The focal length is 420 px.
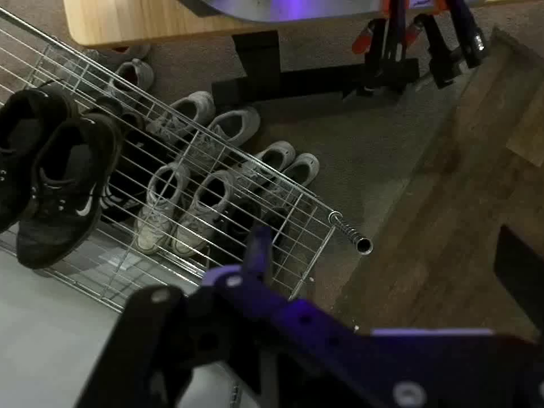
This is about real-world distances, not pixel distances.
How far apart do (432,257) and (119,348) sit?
4.872 ft

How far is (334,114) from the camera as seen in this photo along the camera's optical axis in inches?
52.59

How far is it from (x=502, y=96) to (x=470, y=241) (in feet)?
1.681

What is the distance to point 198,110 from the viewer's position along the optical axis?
3.697ft

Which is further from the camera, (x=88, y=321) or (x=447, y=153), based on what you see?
(x=447, y=153)

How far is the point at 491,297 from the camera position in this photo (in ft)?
4.813

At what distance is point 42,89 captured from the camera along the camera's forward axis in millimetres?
671

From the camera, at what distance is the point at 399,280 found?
4.784ft

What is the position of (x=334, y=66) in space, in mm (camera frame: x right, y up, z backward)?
(191, 418, -1252)

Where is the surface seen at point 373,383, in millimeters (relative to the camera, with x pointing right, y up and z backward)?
(18, -31, -70)

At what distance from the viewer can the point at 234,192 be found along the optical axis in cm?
105.6

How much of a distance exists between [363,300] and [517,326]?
24.11 inches

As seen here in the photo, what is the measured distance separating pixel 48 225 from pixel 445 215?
120.2 cm

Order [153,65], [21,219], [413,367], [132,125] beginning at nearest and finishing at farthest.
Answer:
[413,367] < [21,219] < [132,125] < [153,65]

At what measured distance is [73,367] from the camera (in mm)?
688

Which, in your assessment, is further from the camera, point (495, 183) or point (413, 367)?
point (495, 183)

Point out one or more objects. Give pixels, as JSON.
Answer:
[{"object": "wire rack", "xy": [306, 199]}]

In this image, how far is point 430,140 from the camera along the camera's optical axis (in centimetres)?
136.4
